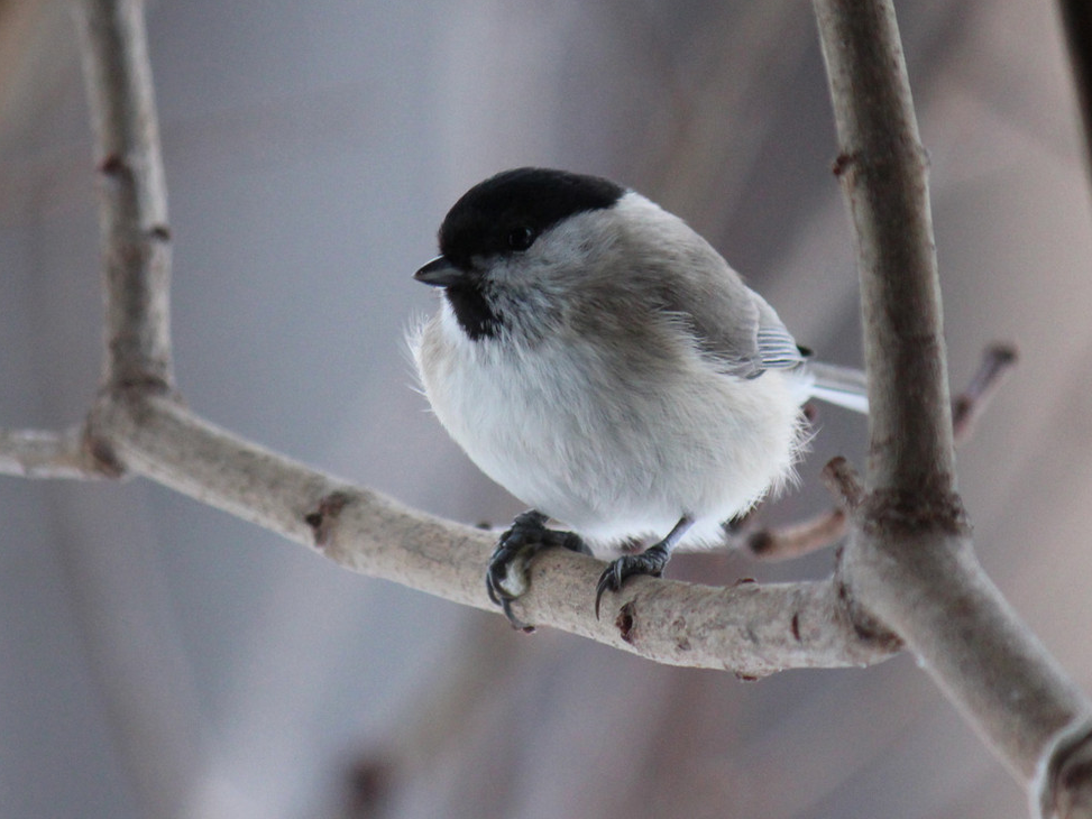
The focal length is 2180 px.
Query: Estimate how far from the lens the bird located at (608, 373) is. Report lengths in inches. No need to be exact.
Result: 13
Query: Estimate how far from the lens the point at (951, 559) is. Report lengths in inches. No need to be exact.
Result: 8
Query: Estimate how far from the lens the point at (605, 333) is. Report lengths in inches. No need to be exact.
Result: 13
Query: Estimate how far from the lens the point at (556, 443) is. Report lengths in inches. No need to be exact.
Result: 12
Query: Estimate how far from the lens the point at (600, 362) is. Report lengths in inches. No need to be exact.
Result: 13
